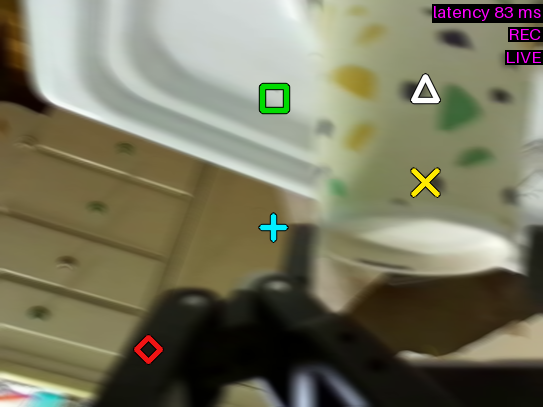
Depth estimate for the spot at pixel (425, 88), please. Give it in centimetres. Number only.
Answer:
12.2
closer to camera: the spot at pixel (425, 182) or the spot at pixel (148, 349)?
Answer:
spot at pixel (148, 349)
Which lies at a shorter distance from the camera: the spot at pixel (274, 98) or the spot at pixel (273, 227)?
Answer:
spot at pixel (274, 98)
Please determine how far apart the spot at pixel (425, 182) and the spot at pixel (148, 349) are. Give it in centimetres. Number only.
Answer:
7.4
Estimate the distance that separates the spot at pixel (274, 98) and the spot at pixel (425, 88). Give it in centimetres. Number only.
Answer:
14.2
